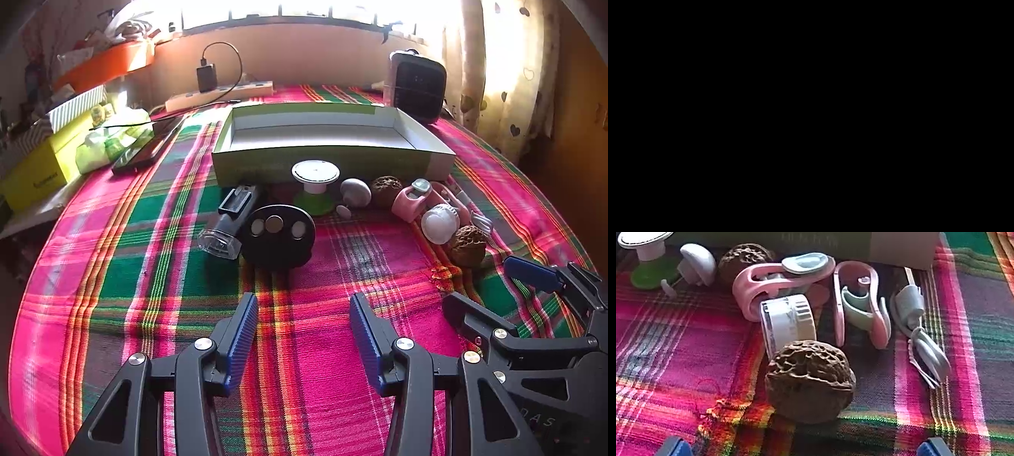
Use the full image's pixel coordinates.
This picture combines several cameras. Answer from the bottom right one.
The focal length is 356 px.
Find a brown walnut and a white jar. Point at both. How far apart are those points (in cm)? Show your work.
Brown walnut: pixel (810, 379), depth ~ 11.6 cm
White jar: pixel (787, 324), depth ~ 13.5 cm
Gap in the image plane ~ 2.1 cm
Depth gap = 13.5 - 11.6 = 1.9 cm
Total distance = sqrt(gap in the image plane**2 + depth gap**2) = sqrt(2.1**2 + 1.9**2) = 2.8 cm
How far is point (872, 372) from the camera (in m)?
0.150
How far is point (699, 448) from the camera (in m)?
0.124
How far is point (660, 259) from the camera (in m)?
0.185
